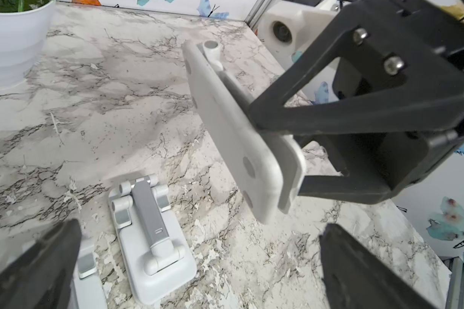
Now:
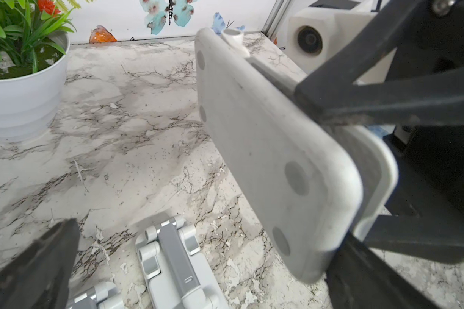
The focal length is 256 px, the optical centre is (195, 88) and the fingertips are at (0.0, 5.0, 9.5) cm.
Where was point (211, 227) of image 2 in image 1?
[182, 190]
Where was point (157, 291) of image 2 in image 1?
[127, 240]
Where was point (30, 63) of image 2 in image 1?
[14, 3]
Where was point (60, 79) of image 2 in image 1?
[43, 27]
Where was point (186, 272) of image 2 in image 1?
[157, 224]
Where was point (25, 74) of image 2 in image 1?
[10, 12]
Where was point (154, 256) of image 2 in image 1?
[126, 209]
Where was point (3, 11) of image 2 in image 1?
out of view
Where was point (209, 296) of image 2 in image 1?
[176, 247]
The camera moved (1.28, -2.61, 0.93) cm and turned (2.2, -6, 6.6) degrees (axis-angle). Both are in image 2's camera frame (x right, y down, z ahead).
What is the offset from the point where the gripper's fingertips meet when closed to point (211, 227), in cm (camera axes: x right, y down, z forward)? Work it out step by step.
Same point in image 1: (182, 190)
Lens distortion: small, but non-square pixels can throw off triangulation
Estimated depth ≈ 32.3 cm
Right of the camera ≈ 1.9 cm
Down from the camera ≈ 16.5 cm
From the fingertips = (right, down, depth) − fingertips = (1.9, 16.5, 32.3) − (0.0, 5.0, 9.5) = (1.9, 11.5, 22.8) cm
Would the fingertips close on that exact spot? no
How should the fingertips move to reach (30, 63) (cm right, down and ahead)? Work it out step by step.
Same point in image 1: (14, 3)
Lens distortion: small, but non-square pixels can throw off triangulation
Estimated depth ≈ 26.5 cm
Right of the camera ≈ -17.2 cm
Down from the camera ≈ -2.4 cm
From the fingertips = (right, down, depth) − fingertips = (-17.2, -2.4, 26.5) − (0.0, 5.0, 9.5) = (-17.2, -7.4, 17.0) cm
Would the fingertips close on that exact spot? no
